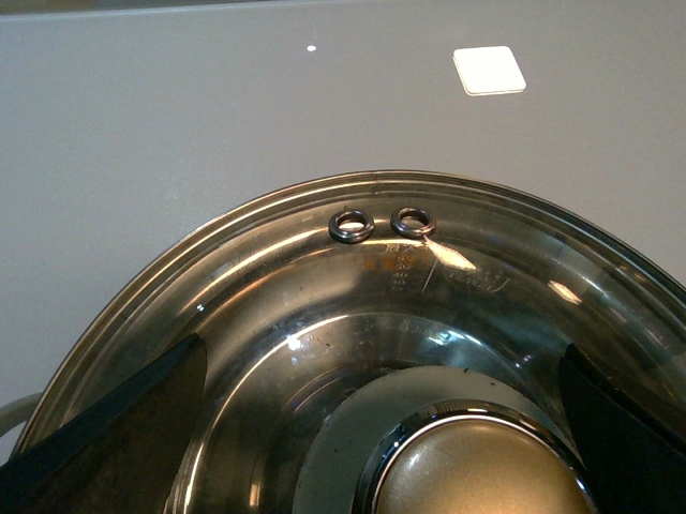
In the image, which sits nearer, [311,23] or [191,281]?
[191,281]

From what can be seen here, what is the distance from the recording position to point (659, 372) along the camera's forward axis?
0.142 meters

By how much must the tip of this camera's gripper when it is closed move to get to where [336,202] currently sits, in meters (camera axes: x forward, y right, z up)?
(0.062, -0.011, 0.045)

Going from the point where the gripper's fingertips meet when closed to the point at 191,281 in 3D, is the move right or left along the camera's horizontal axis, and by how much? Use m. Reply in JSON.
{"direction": "left", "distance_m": 0.061}

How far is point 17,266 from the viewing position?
0.909 feet

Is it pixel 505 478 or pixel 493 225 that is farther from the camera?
pixel 493 225

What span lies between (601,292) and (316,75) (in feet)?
1.003

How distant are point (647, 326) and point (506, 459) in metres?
0.108

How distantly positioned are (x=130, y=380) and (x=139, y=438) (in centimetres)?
1.2

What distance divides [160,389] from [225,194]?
0.244m

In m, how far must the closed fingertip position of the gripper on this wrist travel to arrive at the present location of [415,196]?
0.084

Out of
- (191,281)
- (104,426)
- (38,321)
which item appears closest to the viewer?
(104,426)

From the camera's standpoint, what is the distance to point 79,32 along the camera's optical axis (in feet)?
1.271

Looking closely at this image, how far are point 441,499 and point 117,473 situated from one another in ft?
0.173

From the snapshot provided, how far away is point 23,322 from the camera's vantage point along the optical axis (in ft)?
0.849

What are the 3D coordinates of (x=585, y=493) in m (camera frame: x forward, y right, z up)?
(0.073, 0.042, -0.040)

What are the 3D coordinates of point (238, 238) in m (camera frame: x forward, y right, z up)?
(0.155, -0.038, 0.009)

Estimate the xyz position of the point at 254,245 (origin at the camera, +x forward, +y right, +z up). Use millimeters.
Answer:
(156, -32, 7)

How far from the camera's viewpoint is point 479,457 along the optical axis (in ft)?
0.237

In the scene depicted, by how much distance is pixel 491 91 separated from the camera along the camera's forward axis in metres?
0.380

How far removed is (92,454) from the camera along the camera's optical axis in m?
0.064

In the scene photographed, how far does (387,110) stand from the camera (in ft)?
1.176

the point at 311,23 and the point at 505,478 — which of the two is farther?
the point at 311,23

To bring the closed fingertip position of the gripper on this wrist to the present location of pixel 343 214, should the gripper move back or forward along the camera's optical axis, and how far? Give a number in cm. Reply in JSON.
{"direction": "forward", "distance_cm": 6.1}

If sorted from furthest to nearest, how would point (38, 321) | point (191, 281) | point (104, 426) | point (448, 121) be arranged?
point (448, 121) > point (38, 321) > point (191, 281) > point (104, 426)

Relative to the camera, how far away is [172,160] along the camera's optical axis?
322 mm

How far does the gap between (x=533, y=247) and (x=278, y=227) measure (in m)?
0.097
